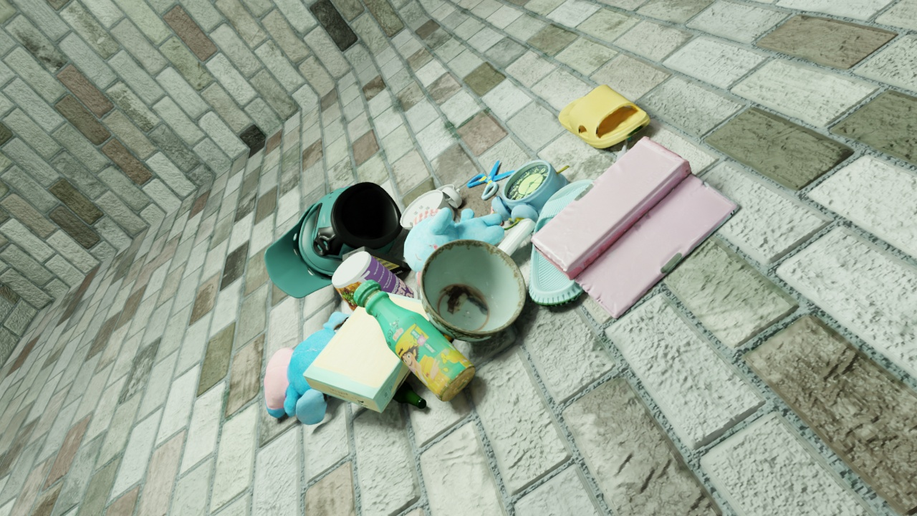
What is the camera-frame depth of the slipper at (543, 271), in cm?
100.7
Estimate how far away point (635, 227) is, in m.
0.89
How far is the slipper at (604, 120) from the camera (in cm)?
121.8
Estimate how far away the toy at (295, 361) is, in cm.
114.9
